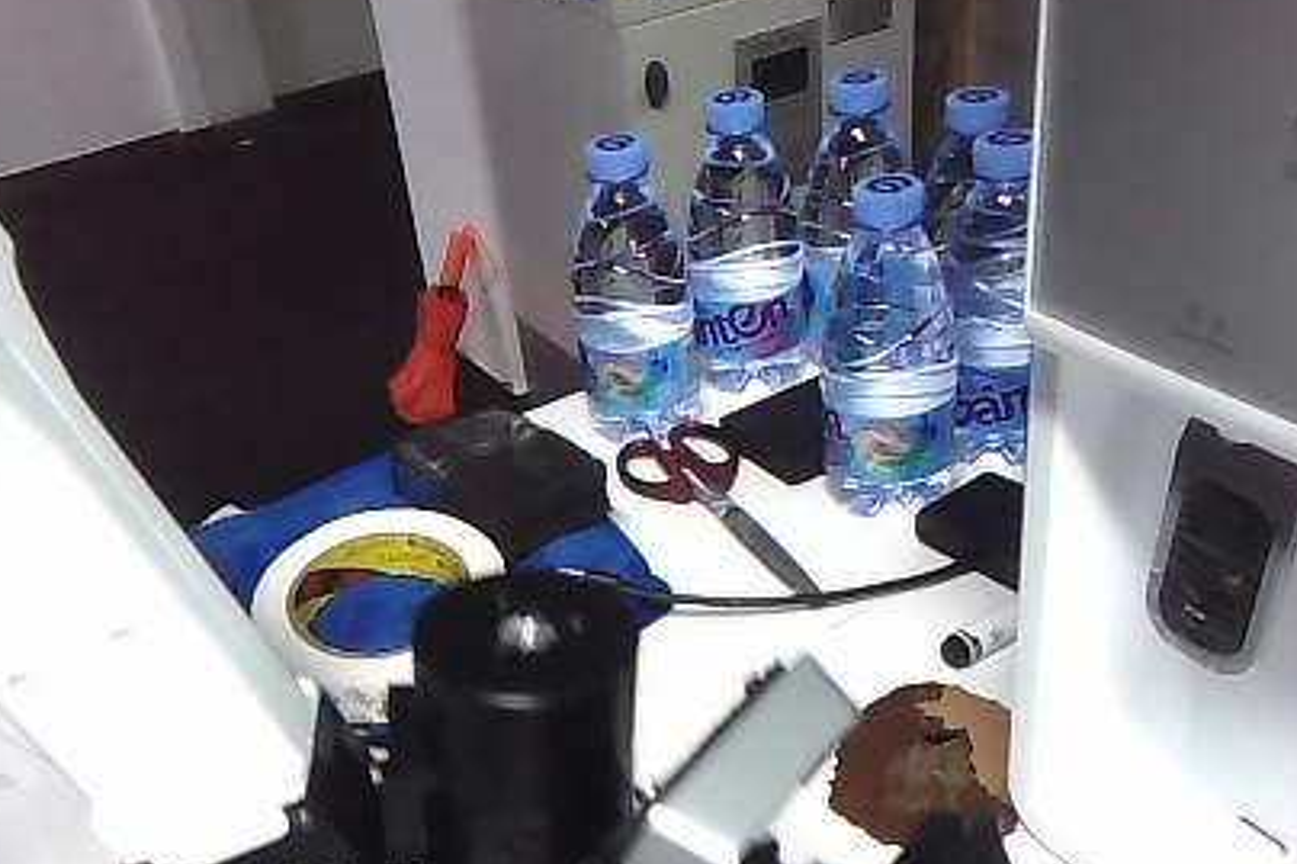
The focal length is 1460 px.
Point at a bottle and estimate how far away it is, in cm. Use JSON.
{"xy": [634, 313], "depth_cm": 79.1}
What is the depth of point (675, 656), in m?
0.68
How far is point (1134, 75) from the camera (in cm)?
36.2
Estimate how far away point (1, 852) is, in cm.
62.0
